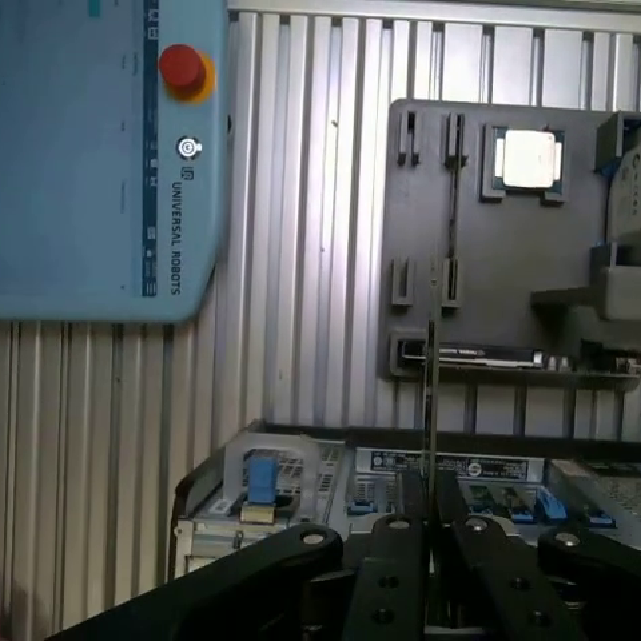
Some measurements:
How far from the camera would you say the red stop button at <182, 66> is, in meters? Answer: 0.345 m
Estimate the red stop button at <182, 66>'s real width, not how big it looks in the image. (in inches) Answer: 1.1 in
